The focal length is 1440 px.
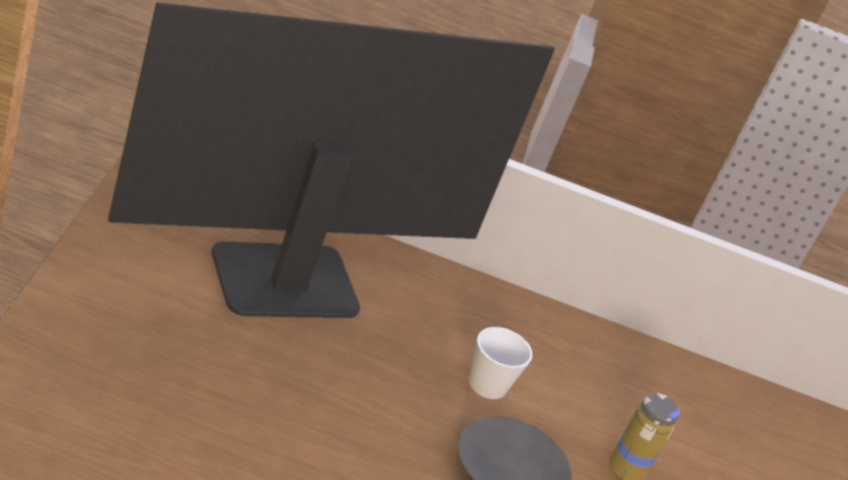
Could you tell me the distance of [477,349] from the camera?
7.224 feet

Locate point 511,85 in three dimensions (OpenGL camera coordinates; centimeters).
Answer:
(13.2, 23.3, -217.2)

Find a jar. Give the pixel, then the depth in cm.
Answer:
(644, 437), 212.4 cm

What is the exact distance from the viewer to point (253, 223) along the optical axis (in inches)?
86.58

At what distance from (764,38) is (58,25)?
6.182ft

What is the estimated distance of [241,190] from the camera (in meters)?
2.149

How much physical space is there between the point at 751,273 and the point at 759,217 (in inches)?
54.10

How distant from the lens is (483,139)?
7.305 ft

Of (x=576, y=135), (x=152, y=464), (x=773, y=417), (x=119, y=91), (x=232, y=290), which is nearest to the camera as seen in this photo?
(x=152, y=464)

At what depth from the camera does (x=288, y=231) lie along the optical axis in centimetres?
221.6

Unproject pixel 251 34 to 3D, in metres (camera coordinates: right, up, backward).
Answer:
(-0.236, 0.281, -1.974)

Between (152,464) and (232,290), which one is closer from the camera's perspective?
(152,464)

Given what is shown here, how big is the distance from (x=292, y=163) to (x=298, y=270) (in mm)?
195

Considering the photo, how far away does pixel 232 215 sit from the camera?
217.6cm

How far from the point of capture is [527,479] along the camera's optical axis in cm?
211.4

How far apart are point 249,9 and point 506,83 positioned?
226.7 centimetres

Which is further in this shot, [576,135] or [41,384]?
[576,135]

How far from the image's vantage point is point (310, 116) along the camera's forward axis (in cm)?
209.7

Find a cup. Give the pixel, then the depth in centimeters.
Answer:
[498, 361], 227.0 centimeters
